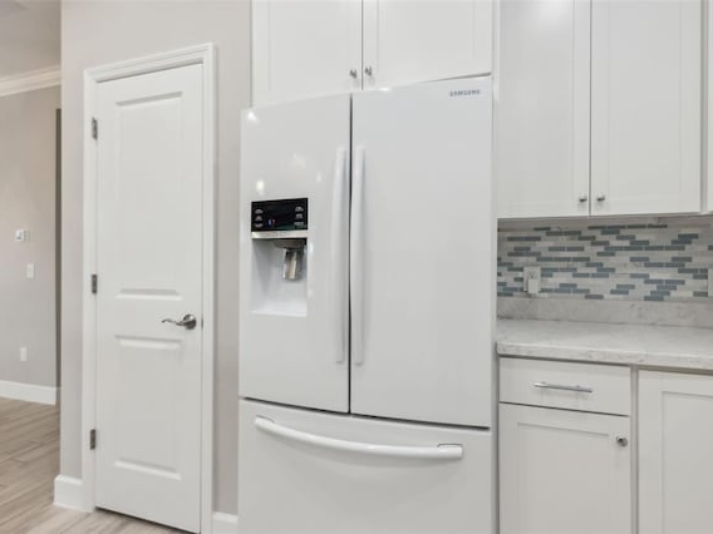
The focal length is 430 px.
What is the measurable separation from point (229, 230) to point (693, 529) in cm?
197

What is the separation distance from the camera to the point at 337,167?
143 cm

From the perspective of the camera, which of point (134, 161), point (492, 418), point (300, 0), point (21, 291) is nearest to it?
point (492, 418)

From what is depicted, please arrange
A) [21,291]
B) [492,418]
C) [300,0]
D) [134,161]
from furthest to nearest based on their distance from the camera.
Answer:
[21,291]
[134,161]
[300,0]
[492,418]

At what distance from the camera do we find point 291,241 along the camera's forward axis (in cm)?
161

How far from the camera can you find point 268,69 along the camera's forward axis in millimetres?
1766

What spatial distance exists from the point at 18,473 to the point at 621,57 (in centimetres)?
376

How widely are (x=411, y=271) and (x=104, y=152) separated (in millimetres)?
1710

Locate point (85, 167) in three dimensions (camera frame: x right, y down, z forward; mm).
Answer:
(-1353, -499, 2150)

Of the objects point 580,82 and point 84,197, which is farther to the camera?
point 84,197

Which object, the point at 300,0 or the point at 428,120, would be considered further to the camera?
the point at 300,0

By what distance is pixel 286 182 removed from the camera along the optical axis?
153cm

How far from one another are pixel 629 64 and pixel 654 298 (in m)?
1.00

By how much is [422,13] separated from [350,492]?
65.7 inches

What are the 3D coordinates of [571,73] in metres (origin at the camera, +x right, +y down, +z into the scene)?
(0.89, -0.80, 1.77)

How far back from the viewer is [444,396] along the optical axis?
136cm

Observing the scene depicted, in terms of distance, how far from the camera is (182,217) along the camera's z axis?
6.52 feet

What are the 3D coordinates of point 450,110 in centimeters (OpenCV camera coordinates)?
(29, -49, 136)

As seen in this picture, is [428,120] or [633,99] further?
[633,99]

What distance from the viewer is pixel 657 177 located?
168 cm

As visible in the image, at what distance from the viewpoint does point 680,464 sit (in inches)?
52.4

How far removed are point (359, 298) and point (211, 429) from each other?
1.04 m

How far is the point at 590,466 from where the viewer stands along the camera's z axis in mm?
1395
